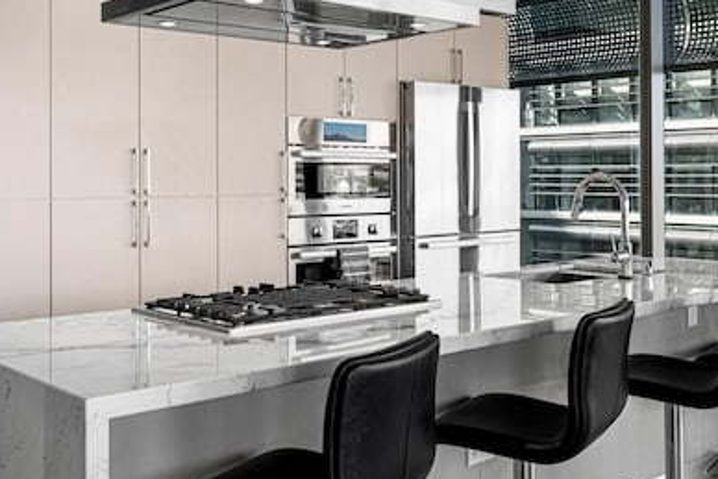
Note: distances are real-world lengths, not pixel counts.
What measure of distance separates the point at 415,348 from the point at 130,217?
2.47 meters

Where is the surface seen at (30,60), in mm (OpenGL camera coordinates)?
(-1364, 746, -3845)

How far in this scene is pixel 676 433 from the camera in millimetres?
3263

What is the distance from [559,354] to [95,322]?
162cm

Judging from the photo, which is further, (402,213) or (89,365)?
(402,213)

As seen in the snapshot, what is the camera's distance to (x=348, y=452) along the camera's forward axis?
184cm

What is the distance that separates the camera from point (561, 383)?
10.9 feet

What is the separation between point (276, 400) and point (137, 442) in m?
0.40

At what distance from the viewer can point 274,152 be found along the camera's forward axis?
4.66 m

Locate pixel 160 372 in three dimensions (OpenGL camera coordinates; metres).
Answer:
(-0.41, -0.27, -1.92)

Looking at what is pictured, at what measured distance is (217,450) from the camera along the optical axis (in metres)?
2.31

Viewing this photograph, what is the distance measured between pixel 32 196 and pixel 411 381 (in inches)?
96.3

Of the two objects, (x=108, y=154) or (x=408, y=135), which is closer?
(x=108, y=154)

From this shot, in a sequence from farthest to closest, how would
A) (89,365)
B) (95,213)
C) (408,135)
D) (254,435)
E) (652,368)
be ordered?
(408,135)
(95,213)
(652,368)
(254,435)
(89,365)

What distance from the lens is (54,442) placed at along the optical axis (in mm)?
1832

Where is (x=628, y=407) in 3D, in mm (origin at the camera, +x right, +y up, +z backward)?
(1035, -645, -3618)

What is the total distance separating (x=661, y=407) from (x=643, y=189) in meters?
1.92

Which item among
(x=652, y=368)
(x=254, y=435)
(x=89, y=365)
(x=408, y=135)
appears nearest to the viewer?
(x=89, y=365)

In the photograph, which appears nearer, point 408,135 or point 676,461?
point 676,461

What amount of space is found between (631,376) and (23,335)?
1947 millimetres

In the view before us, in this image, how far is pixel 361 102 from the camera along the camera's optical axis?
5059 millimetres

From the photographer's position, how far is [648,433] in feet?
12.3

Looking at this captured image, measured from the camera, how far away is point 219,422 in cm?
231
